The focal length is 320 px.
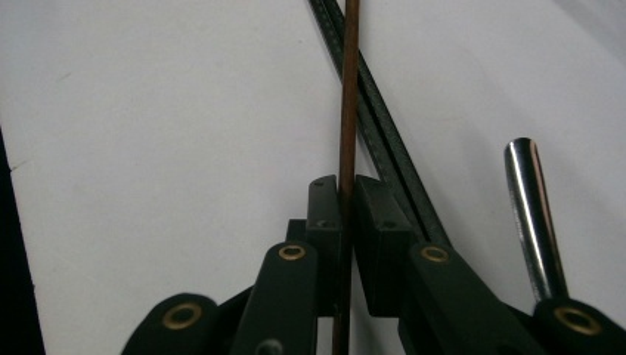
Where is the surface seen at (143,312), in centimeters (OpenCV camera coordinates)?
(-5.6, 4.5, 10.5)

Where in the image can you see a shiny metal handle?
(529, 206)

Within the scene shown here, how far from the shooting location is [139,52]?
0.484 feet

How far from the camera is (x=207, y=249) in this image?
111 millimetres

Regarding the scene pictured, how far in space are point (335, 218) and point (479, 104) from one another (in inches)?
3.35

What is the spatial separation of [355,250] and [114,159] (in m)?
0.103

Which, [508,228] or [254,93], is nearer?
[508,228]

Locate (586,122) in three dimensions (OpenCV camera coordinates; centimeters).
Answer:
(10.1, -2.0, 11.7)

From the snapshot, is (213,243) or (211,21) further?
(211,21)

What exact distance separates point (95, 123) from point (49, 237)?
48mm

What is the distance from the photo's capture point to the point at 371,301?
7.3 cm

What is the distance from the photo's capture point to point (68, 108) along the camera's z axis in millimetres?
139

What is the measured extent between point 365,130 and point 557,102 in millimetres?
74

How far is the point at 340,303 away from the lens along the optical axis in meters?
0.080

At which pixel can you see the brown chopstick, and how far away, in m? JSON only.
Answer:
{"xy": [347, 111], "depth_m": 0.123}

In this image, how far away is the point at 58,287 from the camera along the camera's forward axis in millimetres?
111

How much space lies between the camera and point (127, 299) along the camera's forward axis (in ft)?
0.352

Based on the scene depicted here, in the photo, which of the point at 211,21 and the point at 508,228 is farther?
the point at 211,21

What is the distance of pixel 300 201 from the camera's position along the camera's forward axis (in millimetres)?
115
